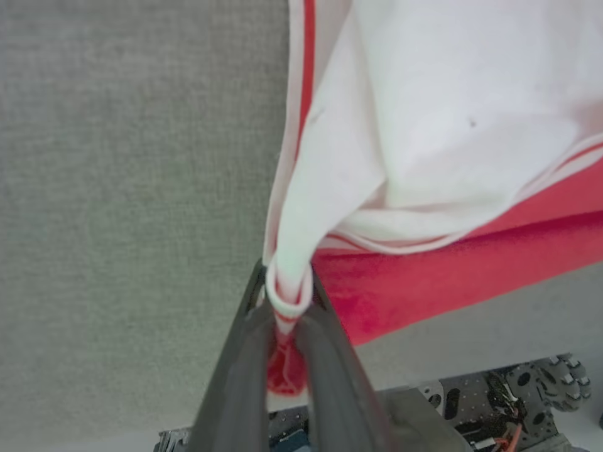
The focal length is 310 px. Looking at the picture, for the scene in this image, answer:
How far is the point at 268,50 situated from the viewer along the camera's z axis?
9.9cm

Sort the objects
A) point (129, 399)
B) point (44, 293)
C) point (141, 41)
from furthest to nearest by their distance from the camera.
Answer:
point (129, 399) → point (44, 293) → point (141, 41)

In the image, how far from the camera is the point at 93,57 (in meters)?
0.093

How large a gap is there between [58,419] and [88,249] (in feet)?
0.308

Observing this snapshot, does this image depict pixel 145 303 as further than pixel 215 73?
Yes

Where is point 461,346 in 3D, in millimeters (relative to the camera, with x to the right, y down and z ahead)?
(86, 64, 169)

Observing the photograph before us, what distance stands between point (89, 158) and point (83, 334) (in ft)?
0.245

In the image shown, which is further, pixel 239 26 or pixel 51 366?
pixel 51 366

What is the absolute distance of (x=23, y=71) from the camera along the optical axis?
91 mm

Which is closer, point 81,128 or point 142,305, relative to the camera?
point 81,128

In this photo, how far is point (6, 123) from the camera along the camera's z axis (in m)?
0.095

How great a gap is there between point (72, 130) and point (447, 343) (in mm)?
193

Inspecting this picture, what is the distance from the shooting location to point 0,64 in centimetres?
9.0

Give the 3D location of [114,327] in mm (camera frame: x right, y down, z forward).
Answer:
(-78, 42, 125)

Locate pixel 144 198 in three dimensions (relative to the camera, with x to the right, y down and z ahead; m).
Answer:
(-0.056, -0.010, 0.108)

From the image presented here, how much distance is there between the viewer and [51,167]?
10.1cm

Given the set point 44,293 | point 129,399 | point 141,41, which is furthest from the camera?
point 129,399

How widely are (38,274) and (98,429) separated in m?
0.085

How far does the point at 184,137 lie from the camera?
10.4 cm

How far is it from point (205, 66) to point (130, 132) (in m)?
0.034

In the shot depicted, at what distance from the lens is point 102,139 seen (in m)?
0.100

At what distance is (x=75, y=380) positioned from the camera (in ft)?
0.435
